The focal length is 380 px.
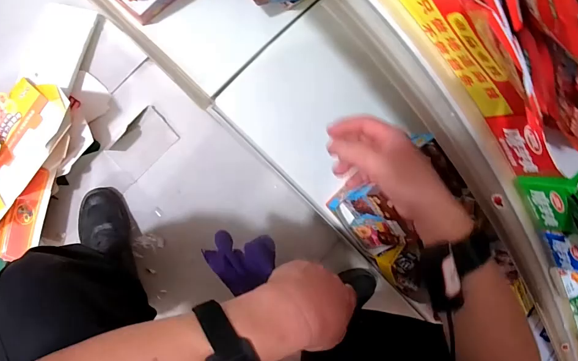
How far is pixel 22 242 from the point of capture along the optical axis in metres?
0.594

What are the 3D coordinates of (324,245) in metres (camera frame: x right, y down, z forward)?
(0.085, 0.151, 0.874)

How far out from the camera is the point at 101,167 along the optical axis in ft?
2.282

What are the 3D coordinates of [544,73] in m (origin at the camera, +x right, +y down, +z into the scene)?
(0.173, -0.074, 0.203)

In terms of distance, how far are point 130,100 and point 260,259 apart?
1.627ft

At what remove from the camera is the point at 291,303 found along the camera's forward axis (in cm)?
28.6

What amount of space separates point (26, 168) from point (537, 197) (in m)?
0.798

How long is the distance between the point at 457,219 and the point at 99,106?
67.0 centimetres

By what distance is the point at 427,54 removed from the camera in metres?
0.270

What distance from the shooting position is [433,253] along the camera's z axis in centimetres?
33.1

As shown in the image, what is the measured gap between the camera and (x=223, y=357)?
23.9 centimetres

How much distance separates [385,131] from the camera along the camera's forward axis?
39.0 centimetres

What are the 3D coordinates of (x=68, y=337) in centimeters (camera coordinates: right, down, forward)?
(-16.9, 12.0, 23.5)

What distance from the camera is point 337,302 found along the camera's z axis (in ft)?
1.066

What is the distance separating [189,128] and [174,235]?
0.228 metres

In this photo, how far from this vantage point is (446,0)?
221mm
